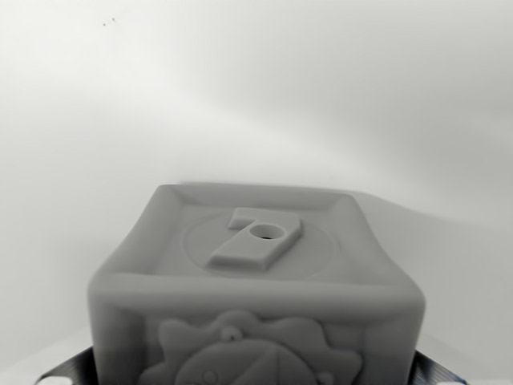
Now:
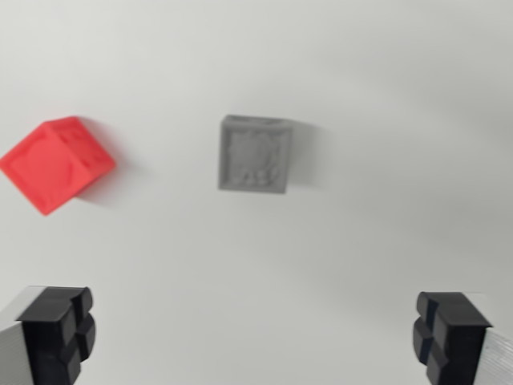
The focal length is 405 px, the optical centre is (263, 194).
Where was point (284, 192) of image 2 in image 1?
out of view
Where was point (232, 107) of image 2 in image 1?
[183, 157]
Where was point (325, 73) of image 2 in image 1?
[480, 51]
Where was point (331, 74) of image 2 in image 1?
[499, 56]
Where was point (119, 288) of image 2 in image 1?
out of view
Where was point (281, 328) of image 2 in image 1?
out of view
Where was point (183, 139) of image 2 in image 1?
[44, 249]
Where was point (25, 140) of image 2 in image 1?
out of view
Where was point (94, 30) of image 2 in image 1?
out of view
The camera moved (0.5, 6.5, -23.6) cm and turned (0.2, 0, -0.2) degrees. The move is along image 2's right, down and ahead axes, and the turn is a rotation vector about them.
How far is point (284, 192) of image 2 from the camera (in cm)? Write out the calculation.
In image 1: out of view, so can't triangulate
Depth by eye ≈ 31.9 cm
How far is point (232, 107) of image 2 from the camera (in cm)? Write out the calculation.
In image 1: (183, 157)
Lens distortion: small
Without the rotation = (183, 157) rotated by (-0.2, 0, 0.2) degrees = (183, 158)
Parallax in y = 158 − 107 = 51 px
Pixels from centre = 158 − 194 = -36 px
Depth = (focal length × move down − pixels from centre × move ahead) ÷ parallax = (405 × 6.5 − (-36) × (-23.6)) ÷ 51 = (2632.5 − 849.6) ÷ 51 = 1782.9 ÷ 51 = 35.0 cm
